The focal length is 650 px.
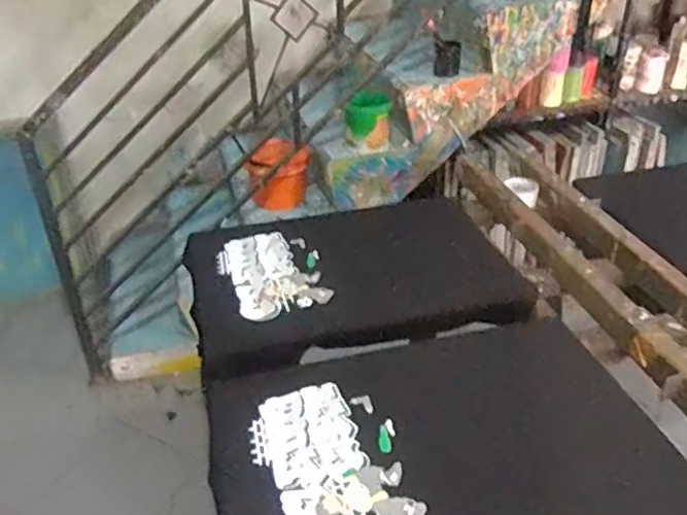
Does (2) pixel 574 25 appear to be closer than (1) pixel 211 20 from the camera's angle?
No

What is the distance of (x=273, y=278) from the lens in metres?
1.263

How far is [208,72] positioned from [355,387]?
6.350 feet

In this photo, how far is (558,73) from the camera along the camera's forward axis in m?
2.442

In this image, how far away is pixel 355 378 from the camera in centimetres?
103.6

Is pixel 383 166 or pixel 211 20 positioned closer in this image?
pixel 211 20

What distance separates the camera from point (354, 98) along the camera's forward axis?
2.090m

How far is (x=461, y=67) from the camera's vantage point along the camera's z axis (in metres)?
2.195

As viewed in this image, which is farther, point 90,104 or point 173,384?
point 173,384

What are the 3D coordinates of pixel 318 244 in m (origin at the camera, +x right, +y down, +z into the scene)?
(-0.050, -0.026, 1.332)

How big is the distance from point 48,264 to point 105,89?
91.8 centimetres

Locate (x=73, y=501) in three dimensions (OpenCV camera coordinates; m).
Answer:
(-0.840, 0.758, 2.034)

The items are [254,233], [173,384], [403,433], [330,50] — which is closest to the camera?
[403,433]

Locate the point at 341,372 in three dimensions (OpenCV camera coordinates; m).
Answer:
(-0.003, 0.185, 1.051)

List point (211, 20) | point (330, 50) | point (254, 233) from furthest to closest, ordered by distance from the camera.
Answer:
point (330, 50) > point (211, 20) > point (254, 233)

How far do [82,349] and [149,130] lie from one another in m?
0.913

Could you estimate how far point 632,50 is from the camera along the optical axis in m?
2.629

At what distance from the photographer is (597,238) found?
1338 millimetres

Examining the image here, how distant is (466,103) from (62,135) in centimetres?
126.6

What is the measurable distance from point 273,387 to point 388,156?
131.9 cm

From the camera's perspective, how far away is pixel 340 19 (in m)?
2.030

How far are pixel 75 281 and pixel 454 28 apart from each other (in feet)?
5.175

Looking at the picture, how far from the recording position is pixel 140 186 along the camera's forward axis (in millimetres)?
2699
